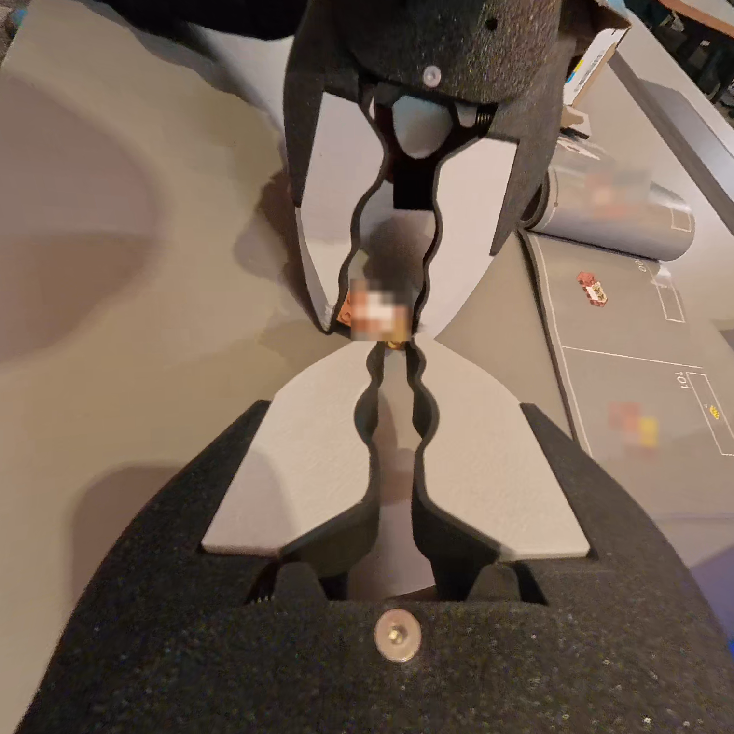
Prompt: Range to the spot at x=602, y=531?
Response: around 6.4 cm

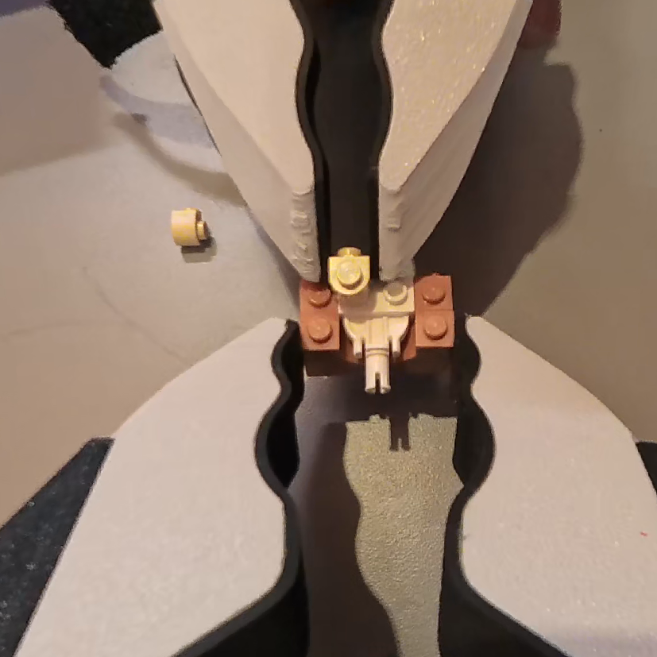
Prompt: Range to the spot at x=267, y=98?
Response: around 11.7 cm

